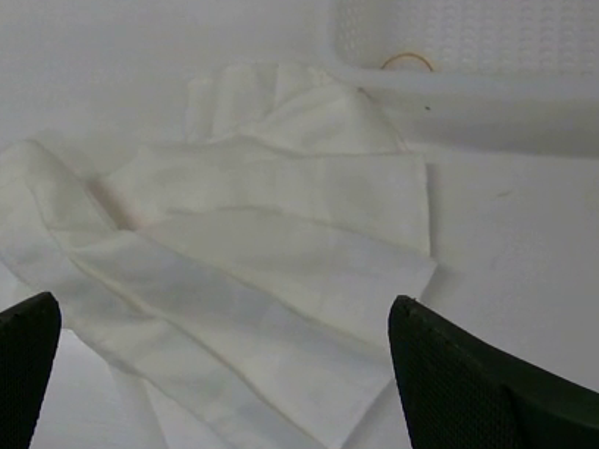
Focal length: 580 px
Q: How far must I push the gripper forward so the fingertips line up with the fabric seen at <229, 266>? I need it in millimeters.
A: 176mm.
